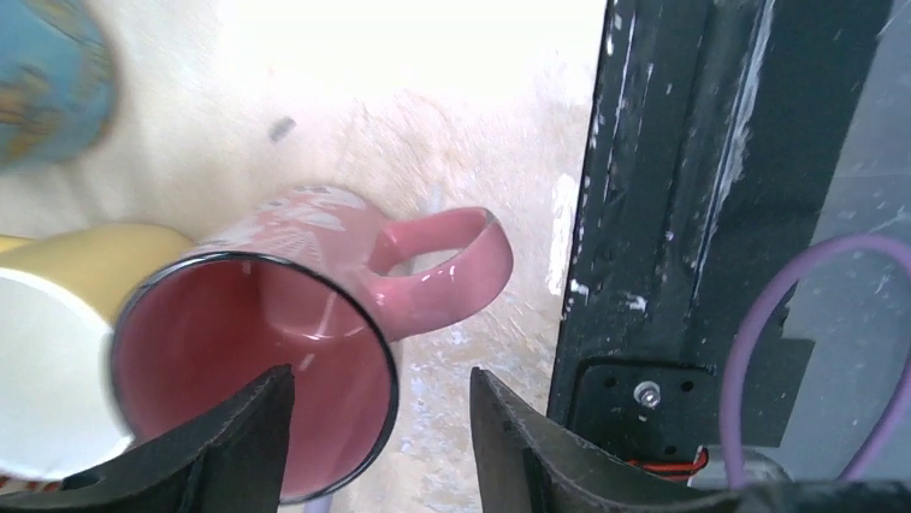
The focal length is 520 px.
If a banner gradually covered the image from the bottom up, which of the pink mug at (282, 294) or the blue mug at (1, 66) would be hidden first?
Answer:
the pink mug
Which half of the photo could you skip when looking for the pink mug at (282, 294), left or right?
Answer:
right
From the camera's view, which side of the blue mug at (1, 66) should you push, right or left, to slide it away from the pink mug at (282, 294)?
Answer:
right
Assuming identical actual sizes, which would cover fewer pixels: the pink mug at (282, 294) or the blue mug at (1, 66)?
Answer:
the pink mug
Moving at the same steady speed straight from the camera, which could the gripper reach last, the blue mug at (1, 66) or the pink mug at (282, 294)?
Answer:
the pink mug
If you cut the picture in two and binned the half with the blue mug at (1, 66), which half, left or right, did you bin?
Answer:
left
